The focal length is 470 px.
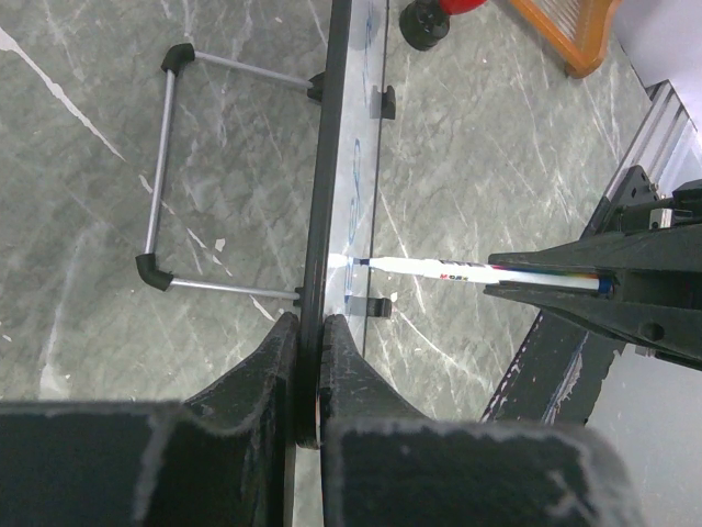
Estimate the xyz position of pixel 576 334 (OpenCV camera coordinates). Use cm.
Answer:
(22.7, 7.1, 48.4)

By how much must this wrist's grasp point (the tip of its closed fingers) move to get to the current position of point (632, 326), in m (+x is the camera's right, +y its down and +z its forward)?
(0.135, 0.009, 0.062)

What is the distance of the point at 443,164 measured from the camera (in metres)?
0.417

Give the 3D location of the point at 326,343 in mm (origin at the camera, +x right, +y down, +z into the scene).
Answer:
(-6, 20, 117)

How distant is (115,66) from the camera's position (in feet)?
0.909

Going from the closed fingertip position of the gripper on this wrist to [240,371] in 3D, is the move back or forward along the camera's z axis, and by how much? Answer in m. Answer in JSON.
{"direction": "back", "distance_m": 0.052}

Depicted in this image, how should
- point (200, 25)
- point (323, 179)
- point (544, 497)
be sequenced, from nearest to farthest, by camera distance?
1. point (544, 497)
2. point (323, 179)
3. point (200, 25)

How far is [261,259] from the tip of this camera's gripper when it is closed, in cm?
17.2

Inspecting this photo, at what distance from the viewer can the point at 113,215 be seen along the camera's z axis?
0.875ft

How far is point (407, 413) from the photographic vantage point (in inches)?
3.05

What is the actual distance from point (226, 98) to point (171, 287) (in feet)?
0.431

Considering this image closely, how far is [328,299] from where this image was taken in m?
0.130

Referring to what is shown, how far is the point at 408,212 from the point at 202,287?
18.0 cm

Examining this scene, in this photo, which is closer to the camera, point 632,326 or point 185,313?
point 632,326

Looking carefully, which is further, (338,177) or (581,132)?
(581,132)

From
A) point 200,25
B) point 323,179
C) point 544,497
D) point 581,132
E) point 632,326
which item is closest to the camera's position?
point 544,497

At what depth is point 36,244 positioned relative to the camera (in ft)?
0.802

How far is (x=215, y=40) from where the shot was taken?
314 mm

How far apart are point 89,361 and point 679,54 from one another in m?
0.757

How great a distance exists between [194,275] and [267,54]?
0.166m

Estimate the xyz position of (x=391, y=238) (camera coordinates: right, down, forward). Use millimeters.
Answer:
(31, -19, 375)

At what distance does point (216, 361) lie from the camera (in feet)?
0.947

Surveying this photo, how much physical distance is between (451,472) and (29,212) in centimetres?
28.0

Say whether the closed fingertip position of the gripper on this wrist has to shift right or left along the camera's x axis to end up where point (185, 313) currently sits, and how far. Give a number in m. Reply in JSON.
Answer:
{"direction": "left", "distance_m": 0.088}

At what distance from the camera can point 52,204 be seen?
0.822 feet

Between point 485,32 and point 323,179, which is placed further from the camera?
point 485,32

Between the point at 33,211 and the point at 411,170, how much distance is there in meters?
0.272
